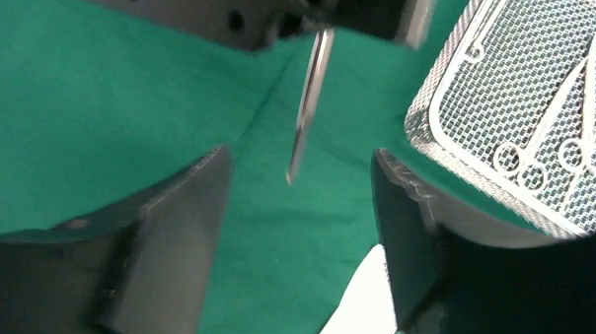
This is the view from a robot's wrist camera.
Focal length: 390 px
the scissors at (586, 148) lateral side vs the fingertips: right
gripper advance to level with the green cloth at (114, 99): 11.7cm
the scissors at (586, 148) depth (from camera): 34.4cm
sideways offset of the green cloth from fingertips: left by 15.2cm
